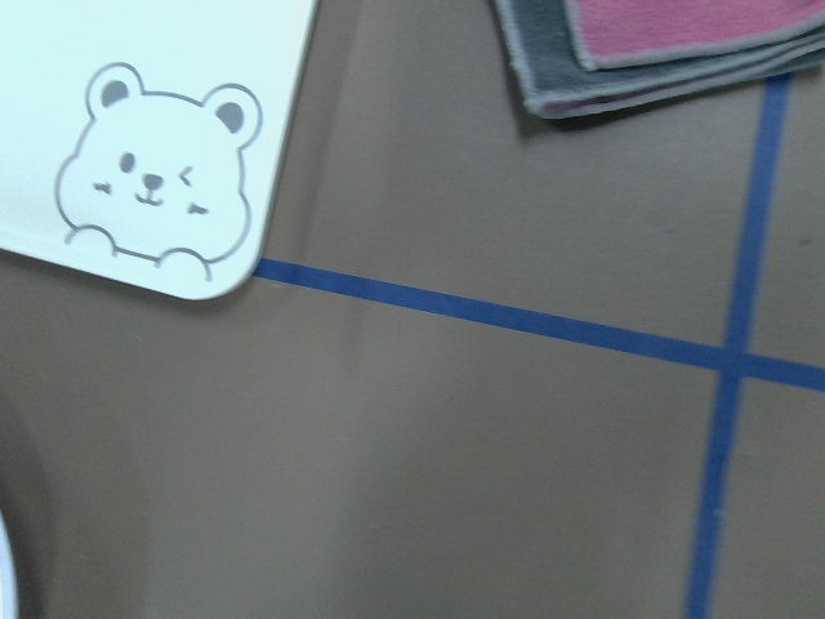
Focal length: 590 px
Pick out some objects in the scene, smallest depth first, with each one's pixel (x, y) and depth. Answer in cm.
- gray and pink cloth: [569, 57], 26.9 cm
- white bear cutting board: [143, 142], 30.8 cm

